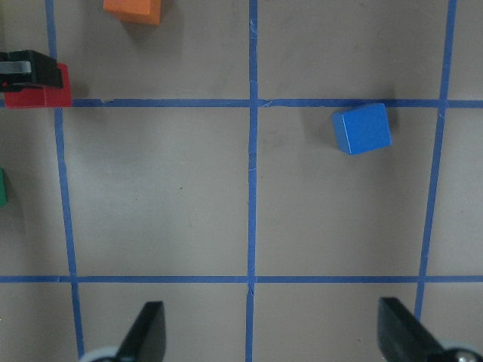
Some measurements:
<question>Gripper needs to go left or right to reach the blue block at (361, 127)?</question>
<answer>My answer: right.</answer>
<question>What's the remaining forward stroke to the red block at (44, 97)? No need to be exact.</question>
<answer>The red block at (44, 97): 24 cm.</answer>
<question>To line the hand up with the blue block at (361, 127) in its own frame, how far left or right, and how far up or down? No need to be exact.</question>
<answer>Shift 12 cm right and 9 cm up.</answer>
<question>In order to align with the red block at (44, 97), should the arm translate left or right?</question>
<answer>The red block at (44, 97)? left.</answer>
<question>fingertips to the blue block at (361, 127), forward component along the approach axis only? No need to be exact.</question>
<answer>Still 25 cm.</answer>
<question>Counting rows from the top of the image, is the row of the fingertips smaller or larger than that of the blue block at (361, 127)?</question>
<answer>The row number is larger for the fingertips.</answer>
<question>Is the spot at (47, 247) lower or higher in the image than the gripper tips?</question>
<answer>The spot at (47, 247) is higher in the image.</answer>
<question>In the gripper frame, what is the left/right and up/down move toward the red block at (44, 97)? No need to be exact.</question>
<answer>It's 23 cm left and 12 cm up in the gripper's frame.</answer>
